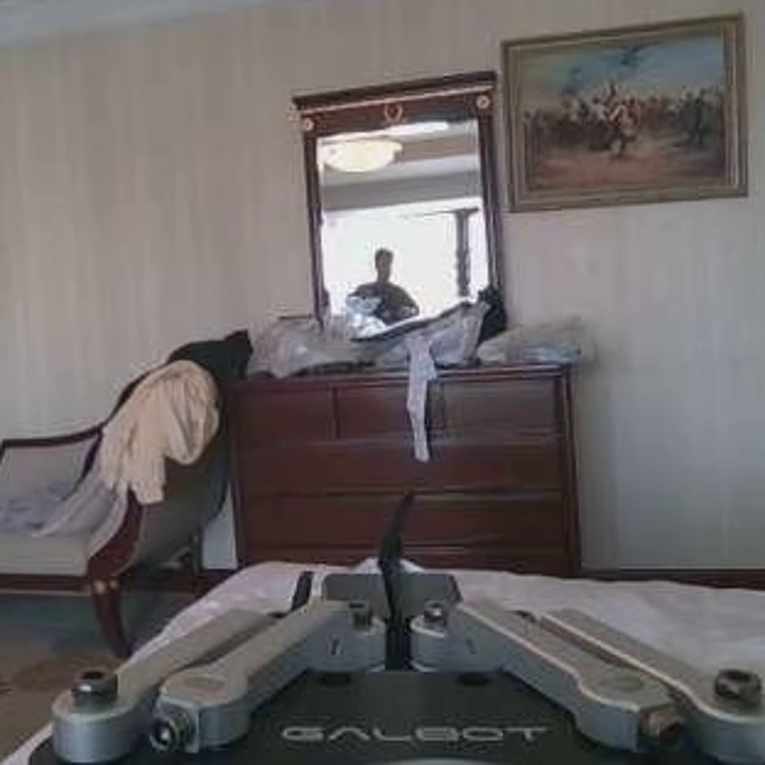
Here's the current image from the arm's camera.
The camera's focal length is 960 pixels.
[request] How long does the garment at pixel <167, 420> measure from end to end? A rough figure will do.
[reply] 0.5m
